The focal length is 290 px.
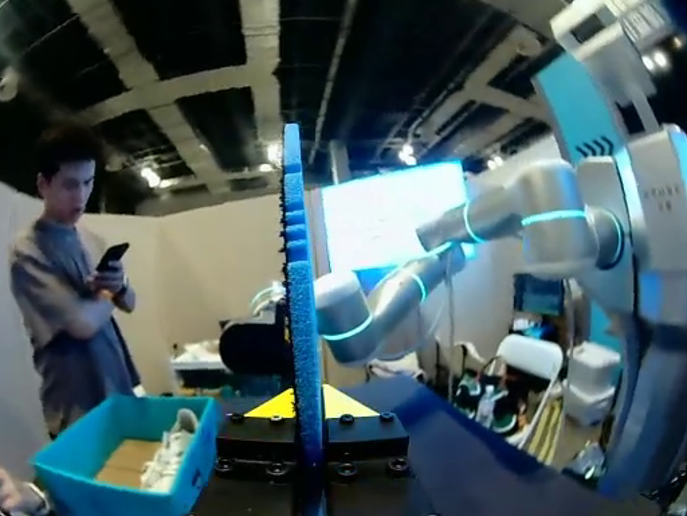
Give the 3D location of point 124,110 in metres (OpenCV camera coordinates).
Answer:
(-3.420, -2.498, 3.100)

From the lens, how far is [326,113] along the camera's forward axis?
4.452 m

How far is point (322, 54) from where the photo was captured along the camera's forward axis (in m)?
3.225

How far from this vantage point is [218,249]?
2.317 metres

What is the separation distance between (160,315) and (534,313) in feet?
11.506

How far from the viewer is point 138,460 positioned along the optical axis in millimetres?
404

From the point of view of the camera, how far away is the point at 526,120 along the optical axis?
15.097ft

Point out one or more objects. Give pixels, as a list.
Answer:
- insole (298, 352)

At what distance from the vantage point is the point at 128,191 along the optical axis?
483.9 centimetres

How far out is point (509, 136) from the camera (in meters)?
4.977

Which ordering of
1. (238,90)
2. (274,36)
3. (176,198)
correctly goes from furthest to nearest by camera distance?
1. (176,198)
2. (238,90)
3. (274,36)

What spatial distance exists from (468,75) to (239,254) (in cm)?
431.8

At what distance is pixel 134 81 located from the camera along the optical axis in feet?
8.727

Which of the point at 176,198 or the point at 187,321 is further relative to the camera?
the point at 176,198

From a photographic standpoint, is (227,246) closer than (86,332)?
No

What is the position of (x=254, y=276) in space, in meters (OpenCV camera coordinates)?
(-0.751, 0.149, 2.314)

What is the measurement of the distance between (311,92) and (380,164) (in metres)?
2.475

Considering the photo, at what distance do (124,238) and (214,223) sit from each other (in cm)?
85.6
